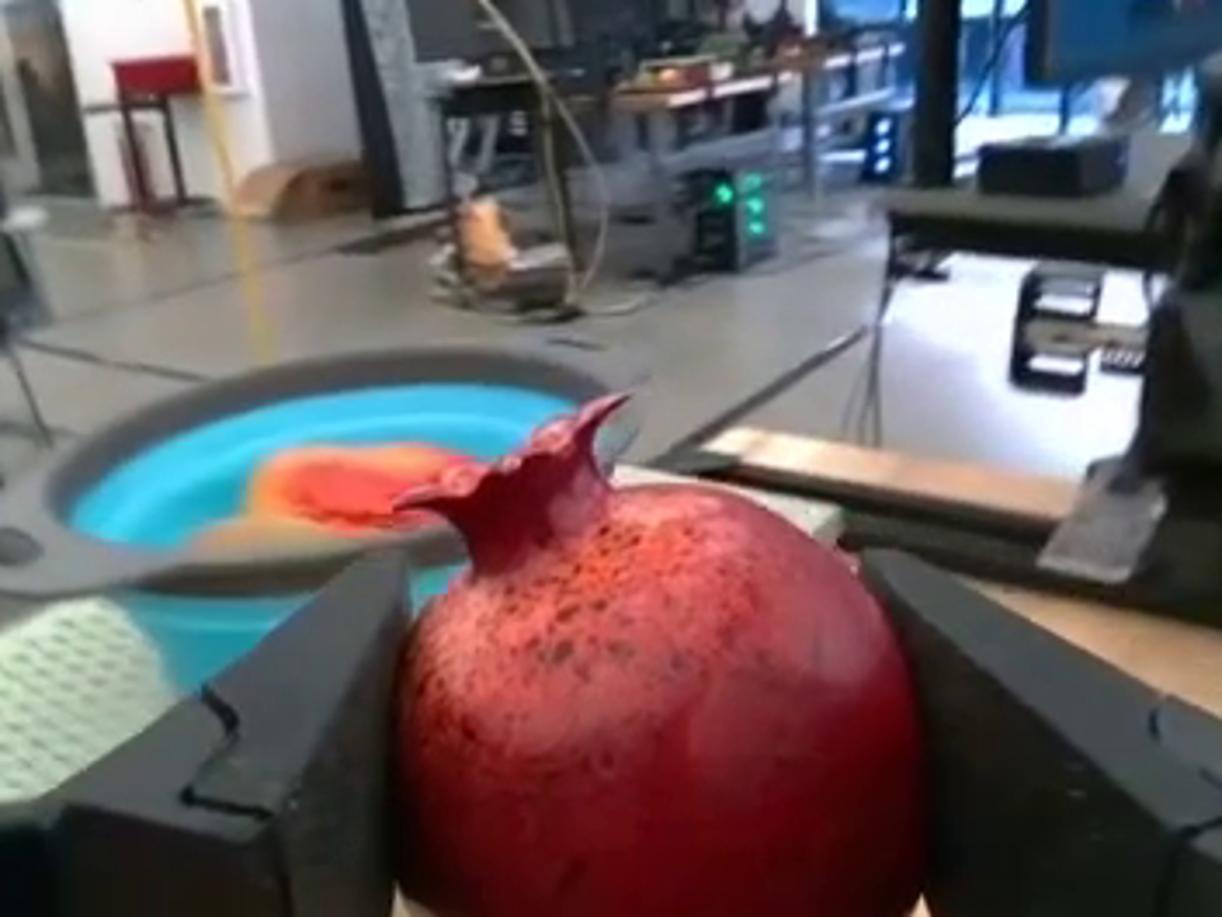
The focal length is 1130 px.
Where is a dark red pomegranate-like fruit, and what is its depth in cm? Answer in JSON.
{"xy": [654, 734], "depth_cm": 7.6}
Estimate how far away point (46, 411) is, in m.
3.523
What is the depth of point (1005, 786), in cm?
7.7
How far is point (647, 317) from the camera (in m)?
4.109
